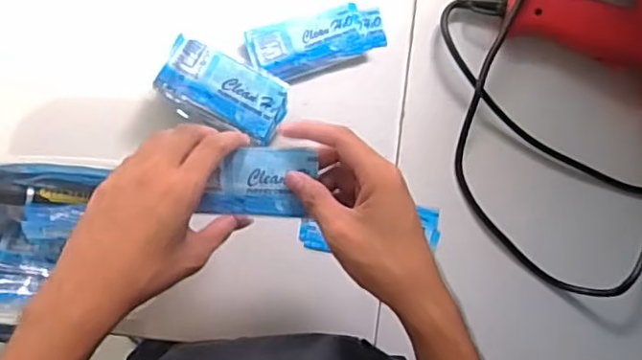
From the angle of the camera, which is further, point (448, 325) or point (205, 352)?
point (205, 352)

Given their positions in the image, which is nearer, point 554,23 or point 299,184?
point 299,184

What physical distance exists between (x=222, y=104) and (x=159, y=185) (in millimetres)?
140

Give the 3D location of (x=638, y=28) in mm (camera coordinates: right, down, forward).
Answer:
(285, -136, 560)

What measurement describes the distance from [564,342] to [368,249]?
0.29 m

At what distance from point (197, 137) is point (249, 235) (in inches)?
5.54

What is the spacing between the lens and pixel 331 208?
0.41 metres

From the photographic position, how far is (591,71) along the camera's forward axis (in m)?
0.58

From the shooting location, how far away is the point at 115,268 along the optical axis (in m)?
0.37

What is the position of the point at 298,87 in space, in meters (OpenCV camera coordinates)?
(-0.020, -0.083, 0.556)

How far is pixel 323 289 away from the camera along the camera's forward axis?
0.53 meters

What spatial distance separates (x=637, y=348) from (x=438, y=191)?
24.0cm

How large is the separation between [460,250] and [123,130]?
31.5 centimetres

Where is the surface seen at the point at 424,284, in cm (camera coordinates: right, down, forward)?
(6.4, 6.5, 38.4)

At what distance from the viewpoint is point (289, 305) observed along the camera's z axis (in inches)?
20.96

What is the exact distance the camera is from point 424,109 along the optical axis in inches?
22.20

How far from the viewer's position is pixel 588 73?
0.58 metres

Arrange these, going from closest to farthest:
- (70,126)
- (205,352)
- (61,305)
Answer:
(61,305) → (205,352) → (70,126)

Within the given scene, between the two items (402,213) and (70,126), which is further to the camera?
(70,126)

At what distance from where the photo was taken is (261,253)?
1.767ft

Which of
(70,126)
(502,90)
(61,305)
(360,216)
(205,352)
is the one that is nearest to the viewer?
(61,305)

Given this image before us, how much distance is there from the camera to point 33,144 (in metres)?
0.52

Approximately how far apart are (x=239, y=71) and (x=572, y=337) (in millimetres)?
388
